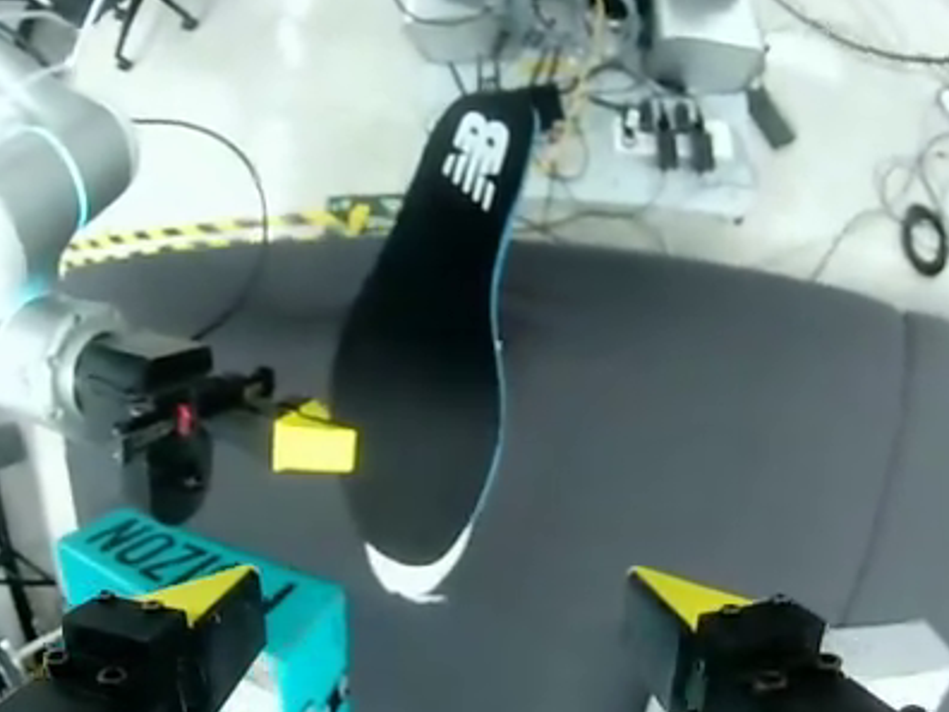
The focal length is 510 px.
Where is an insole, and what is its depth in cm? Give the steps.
Pixel: (415, 360)
Opposite edges: (354, 303), (496, 329)
Size in pixels = sqrt((496 - 354)**2 + (329 - 303)**2) = 144 px
Real size ~ 7.1 cm
Depth = focal length * real size / size in pixels = 510 * 7.1 / 144 = 25.1 cm
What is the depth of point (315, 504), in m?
0.567
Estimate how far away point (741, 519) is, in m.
0.436
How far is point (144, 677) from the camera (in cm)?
5.9
